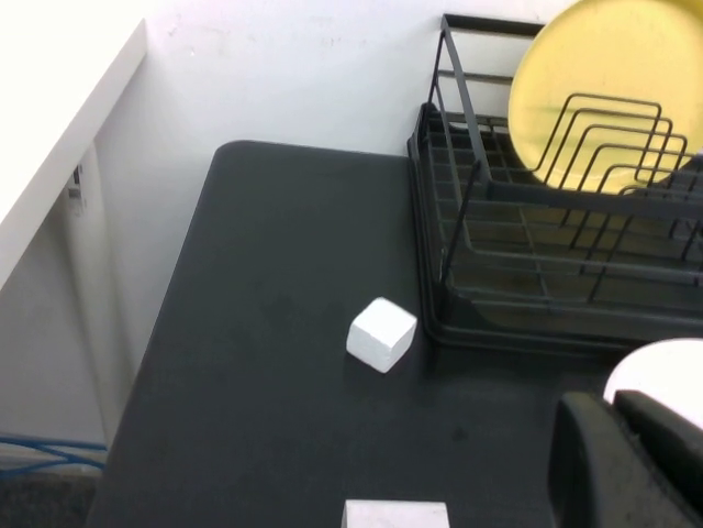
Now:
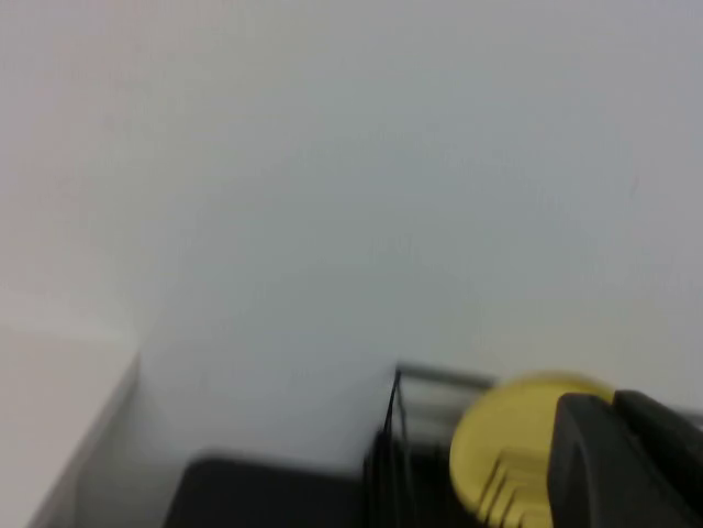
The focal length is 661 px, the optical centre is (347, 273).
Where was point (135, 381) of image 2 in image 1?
[144, 56]
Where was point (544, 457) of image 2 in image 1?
[618, 99]
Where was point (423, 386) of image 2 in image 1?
[476, 40]
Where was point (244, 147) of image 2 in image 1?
out of view
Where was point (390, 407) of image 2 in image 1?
[436, 71]
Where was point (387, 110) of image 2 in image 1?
out of view
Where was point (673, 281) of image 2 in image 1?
out of view
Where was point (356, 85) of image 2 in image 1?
out of view
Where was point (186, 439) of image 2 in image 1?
[212, 126]
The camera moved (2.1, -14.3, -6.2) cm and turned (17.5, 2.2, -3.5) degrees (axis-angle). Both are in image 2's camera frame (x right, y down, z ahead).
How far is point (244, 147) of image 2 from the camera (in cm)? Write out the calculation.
Same point in image 1: out of view, so can't triangulate
Depth by eye ≈ 64.1 cm
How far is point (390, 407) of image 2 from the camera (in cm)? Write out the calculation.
Same point in image 1: (436, 71)
Lens distortion: small
With the camera's turn undone = (436, 71) rotated by (-17.5, -2.2, 3.5) degrees = (412, 284)
Shift in y = 284 - 407 = -123 px
Pixels from centre = 284 - 273 = 11 px
Depth = (focal length × move down - pixels from centre × move ahead) / shift = (661 × (-14.3) - 11 × (-6.2)) / (-123) = (-9452.3 - (-68.2)) / (-123) = -9384.1 / (-123) = 76.3 cm
